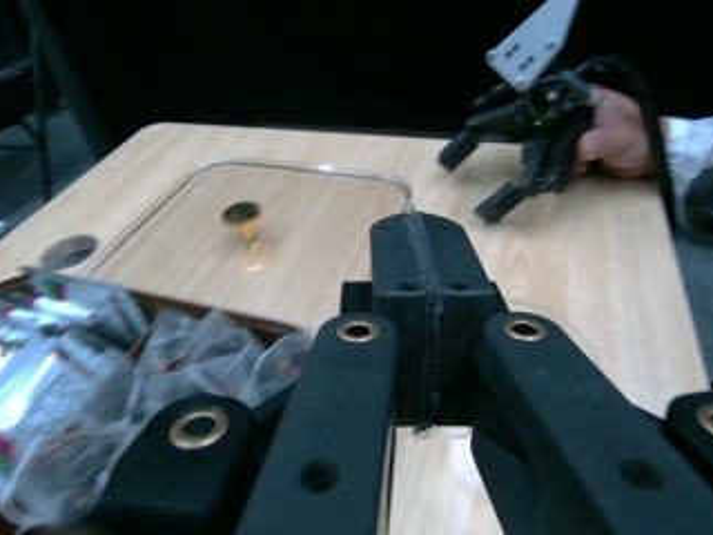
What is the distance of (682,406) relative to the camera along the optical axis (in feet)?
0.197

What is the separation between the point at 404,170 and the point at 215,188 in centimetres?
19.8

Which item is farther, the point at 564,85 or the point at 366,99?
the point at 366,99

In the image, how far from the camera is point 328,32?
0.921m

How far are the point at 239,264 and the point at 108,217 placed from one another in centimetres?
17.1

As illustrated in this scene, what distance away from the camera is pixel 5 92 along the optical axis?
219.1cm

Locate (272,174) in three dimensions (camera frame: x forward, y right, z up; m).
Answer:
(0.519, -0.088, 0.098)

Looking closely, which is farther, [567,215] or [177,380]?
[567,215]

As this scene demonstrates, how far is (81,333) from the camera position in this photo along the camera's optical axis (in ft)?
0.941

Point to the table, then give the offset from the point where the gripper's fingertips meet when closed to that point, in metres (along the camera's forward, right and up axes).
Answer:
[469,183], offset (0.363, 0.096, 0.085)

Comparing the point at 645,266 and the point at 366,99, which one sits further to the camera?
the point at 366,99

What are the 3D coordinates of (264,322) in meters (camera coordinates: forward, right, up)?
(0.279, -0.052, -0.031)

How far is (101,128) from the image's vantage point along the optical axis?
4.811ft

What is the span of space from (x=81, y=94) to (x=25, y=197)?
764 millimetres

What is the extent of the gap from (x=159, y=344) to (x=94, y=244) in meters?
0.237

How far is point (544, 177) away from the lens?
0.388 meters

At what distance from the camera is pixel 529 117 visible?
0.397 meters

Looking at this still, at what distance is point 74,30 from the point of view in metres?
1.315
